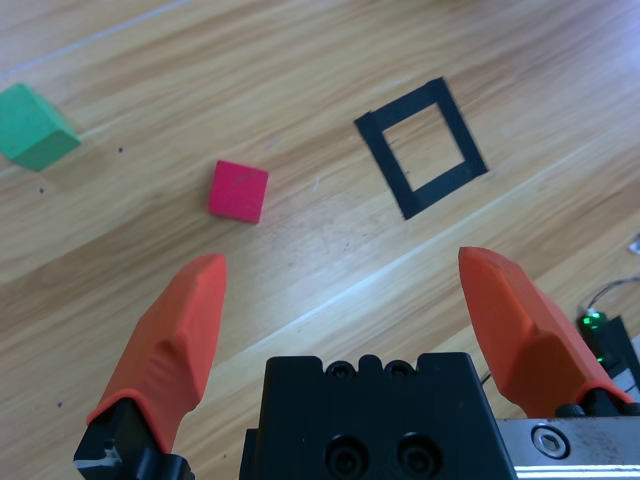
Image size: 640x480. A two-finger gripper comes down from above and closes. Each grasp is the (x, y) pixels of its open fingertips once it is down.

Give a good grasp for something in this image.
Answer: [[200, 188], [274, 204]]

